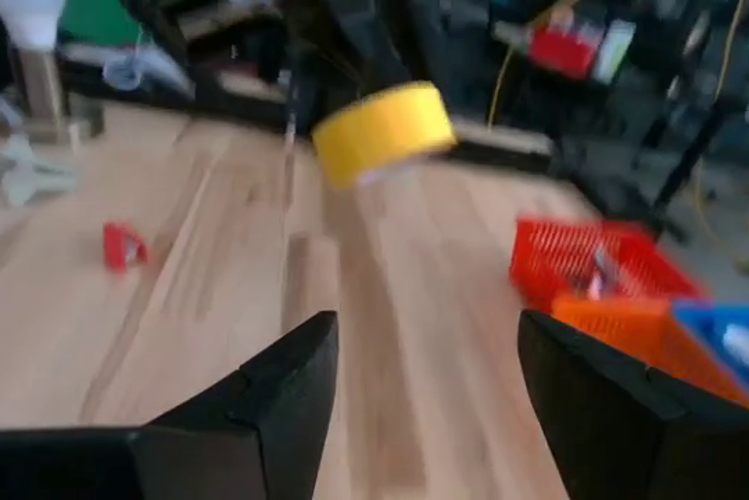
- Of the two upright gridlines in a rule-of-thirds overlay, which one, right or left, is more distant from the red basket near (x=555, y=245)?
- Left.
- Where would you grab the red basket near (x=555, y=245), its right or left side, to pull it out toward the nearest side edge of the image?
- Right.
